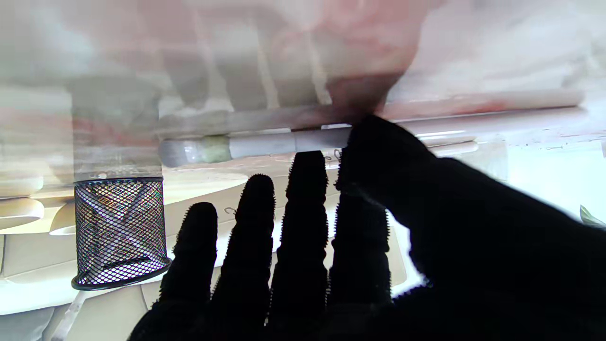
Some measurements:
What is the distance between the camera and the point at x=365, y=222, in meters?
0.118
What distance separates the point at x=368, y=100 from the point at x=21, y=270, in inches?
26.5
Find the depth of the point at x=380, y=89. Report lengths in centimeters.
6.3
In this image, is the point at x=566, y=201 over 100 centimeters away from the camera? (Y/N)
N
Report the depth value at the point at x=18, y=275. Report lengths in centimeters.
45.1
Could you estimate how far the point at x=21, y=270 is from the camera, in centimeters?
45.7
